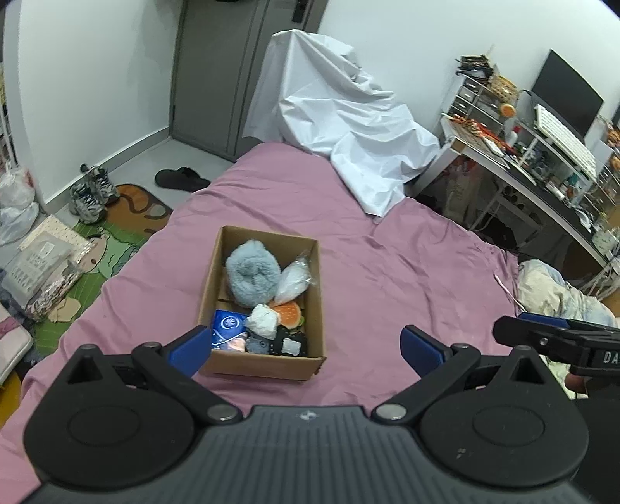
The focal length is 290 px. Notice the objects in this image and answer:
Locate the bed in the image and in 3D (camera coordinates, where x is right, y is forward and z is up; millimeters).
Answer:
(388,264), at (174, 610, -12)

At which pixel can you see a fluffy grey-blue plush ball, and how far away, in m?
[252, 273], 0.421 m

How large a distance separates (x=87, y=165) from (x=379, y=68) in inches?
57.15

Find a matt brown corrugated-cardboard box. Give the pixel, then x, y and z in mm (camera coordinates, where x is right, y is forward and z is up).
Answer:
(267, 363), at (-48, 335, -127)

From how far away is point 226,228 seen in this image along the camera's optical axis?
44.1 cm

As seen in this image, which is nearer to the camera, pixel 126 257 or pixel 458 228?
pixel 458 228

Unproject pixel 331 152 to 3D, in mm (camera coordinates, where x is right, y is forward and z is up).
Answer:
(71, 828, 318)

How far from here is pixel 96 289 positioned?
33.04 inches

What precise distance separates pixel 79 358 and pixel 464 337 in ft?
2.035

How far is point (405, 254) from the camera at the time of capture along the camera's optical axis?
644mm

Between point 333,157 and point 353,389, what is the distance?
2.111 ft

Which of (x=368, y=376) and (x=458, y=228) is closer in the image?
(x=368, y=376)

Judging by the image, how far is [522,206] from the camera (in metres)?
0.989

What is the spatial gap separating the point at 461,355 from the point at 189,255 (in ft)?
1.612

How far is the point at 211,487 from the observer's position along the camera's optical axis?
37 mm

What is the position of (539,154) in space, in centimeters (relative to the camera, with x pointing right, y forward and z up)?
(95.9, 84.9, 43.3)

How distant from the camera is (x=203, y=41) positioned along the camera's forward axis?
1.140 metres

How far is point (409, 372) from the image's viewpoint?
0.439m

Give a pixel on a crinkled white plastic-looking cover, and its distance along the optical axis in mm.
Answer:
(349, 128), 897 mm

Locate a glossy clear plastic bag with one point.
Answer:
[295,279]

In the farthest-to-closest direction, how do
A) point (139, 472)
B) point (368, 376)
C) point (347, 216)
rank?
point (347, 216) > point (368, 376) > point (139, 472)

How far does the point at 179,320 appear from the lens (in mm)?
411
